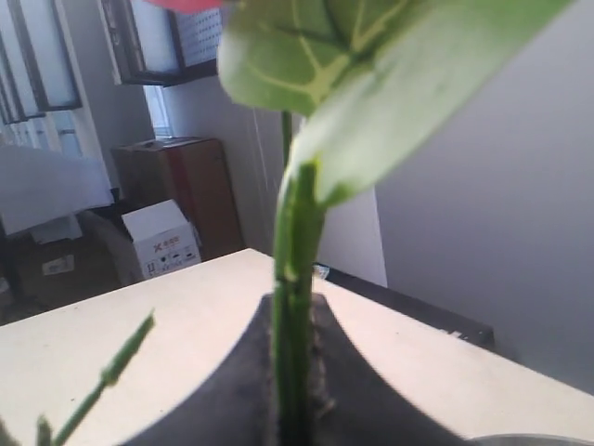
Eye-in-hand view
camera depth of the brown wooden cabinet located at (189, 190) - 1863 millimetres.
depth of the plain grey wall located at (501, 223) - 844 millimetres.
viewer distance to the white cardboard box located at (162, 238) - 1665 millimetres.
